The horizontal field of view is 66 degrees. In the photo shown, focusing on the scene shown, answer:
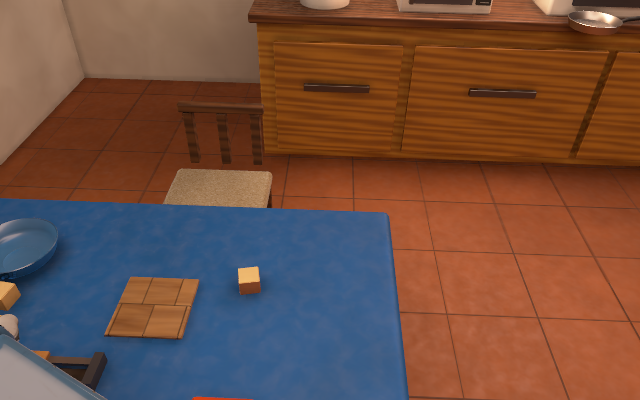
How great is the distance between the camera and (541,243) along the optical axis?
2.55 m

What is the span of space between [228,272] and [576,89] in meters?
2.27

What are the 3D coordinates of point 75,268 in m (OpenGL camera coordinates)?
(-0.645, -0.181, -1.302)

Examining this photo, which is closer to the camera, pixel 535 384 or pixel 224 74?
pixel 535 384

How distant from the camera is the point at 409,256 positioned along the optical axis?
8.061 feet

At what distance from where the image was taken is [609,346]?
2.06 meters

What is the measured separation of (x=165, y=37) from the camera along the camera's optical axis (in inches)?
147.97

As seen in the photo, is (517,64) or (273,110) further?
(273,110)

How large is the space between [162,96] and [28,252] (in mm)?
2625

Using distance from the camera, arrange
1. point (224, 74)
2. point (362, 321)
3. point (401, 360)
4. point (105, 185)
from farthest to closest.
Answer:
point (224, 74), point (105, 185), point (362, 321), point (401, 360)

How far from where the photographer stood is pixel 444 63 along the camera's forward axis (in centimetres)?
261.3

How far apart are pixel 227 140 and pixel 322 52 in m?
0.82

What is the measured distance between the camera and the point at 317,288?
1.26 meters

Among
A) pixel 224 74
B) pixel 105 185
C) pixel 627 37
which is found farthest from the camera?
pixel 224 74

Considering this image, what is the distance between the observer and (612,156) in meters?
2.93

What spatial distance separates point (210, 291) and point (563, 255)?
6.366 feet

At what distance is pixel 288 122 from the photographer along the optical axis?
113.01 inches

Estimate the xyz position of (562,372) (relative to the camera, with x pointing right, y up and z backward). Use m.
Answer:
(0.963, -0.685, -1.962)

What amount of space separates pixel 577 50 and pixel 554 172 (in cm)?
79.1

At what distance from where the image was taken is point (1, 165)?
3013mm

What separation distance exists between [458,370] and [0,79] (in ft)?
9.94

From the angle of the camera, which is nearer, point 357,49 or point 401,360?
point 401,360

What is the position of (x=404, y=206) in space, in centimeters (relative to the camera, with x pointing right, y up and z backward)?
(47.3, -3.6, -276.5)
